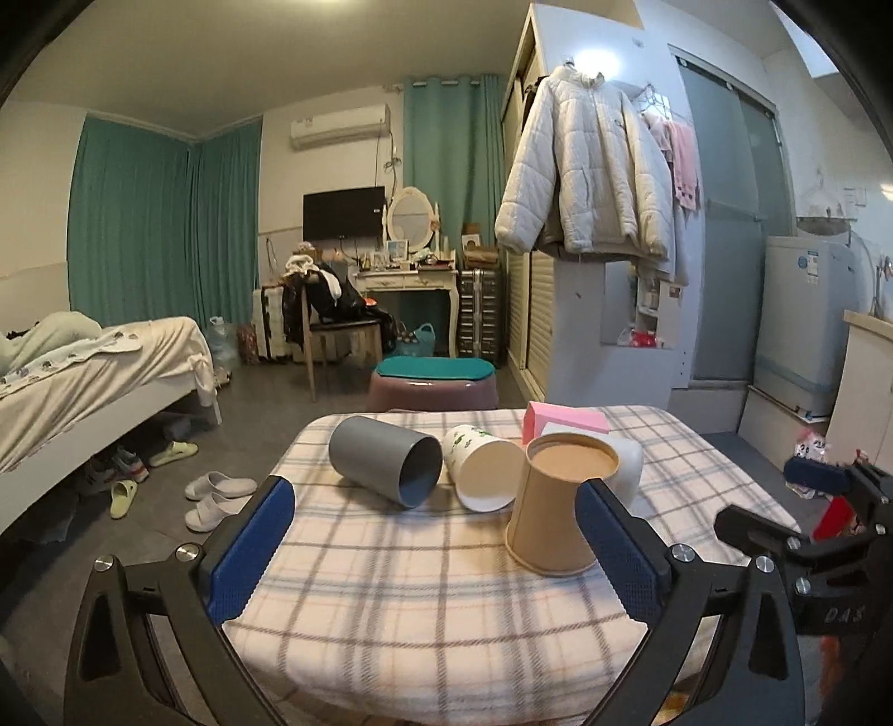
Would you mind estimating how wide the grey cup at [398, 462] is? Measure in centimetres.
7 centimetres
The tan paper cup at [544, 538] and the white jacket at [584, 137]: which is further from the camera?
the white jacket
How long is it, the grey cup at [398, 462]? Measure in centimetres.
12 centimetres
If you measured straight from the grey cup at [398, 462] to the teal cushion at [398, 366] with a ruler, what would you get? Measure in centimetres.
65 centimetres
